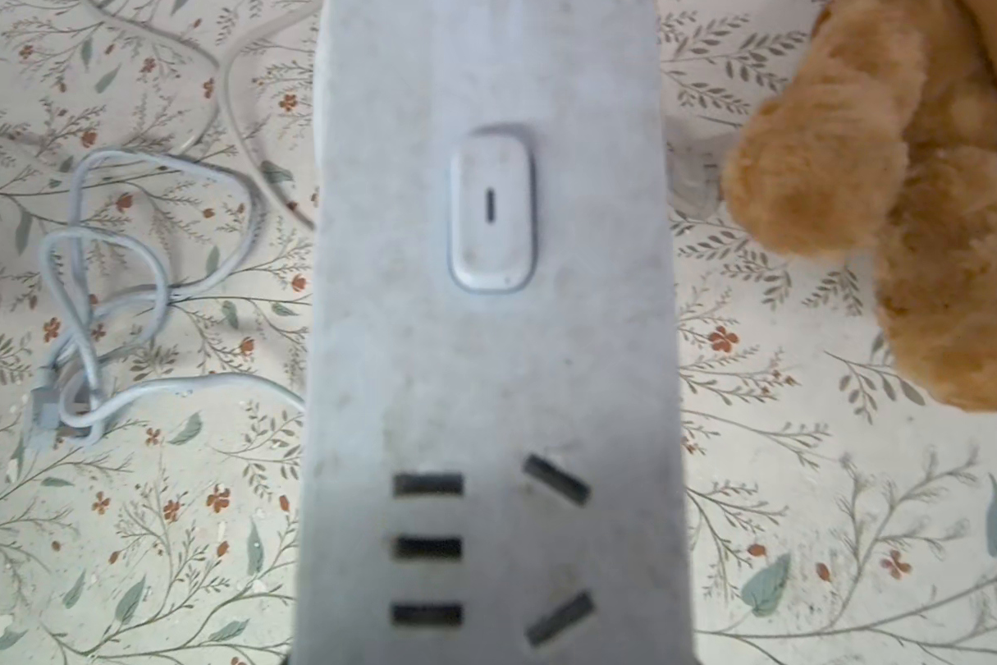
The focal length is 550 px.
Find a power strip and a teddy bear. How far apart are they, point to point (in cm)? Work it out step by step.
Power strip: pixel (494, 341), depth ~ 6.7 cm
Teddy bear: pixel (946, 185), depth ~ 22.6 cm
Offset in the image plane ~ 19.4 cm
Depth offset = 22.6 - 6.7 = 15.9 cm
Total distance = sqrt(offset in the image plane**2 + depth offset**2) = sqrt(19.4**2 + 15.9**2) = 25.1 cm
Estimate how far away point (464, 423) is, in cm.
6.4
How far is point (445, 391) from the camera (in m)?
0.07
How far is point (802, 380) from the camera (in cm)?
29.6
